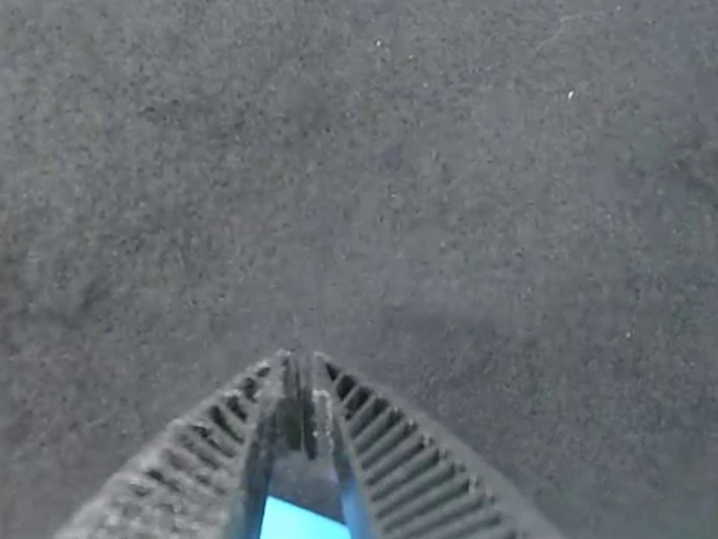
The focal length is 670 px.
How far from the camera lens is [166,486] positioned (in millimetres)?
95

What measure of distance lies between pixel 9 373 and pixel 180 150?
6.2cm

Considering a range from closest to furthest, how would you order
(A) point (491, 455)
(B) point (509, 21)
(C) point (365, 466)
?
(C) point (365, 466)
(A) point (491, 455)
(B) point (509, 21)

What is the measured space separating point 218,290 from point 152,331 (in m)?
0.02

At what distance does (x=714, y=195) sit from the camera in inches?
6.17

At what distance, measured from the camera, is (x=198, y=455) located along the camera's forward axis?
0.333 ft

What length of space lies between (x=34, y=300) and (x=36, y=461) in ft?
0.12

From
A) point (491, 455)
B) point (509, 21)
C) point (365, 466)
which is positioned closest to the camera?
point (365, 466)

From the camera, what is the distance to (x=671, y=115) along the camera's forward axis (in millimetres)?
161

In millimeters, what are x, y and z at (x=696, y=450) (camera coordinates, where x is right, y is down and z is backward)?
(73, 39, -145)

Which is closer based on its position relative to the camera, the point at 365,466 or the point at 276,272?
the point at 365,466

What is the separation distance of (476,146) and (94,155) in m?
0.09

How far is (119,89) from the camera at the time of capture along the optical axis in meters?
0.16

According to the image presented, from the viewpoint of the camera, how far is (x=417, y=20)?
6.52 inches

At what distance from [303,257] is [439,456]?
2.56 inches

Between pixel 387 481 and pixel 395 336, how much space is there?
55 millimetres

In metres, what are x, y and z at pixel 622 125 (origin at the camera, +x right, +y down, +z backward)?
(0.062, -0.034, -0.160)

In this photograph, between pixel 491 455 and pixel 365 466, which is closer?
pixel 365 466

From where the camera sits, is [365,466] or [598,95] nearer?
[365,466]

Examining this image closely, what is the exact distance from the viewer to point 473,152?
159 mm

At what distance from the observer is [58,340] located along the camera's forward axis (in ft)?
0.49

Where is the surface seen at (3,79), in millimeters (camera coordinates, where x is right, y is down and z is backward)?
(-85, -45, -162)

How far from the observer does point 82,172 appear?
0.16 m
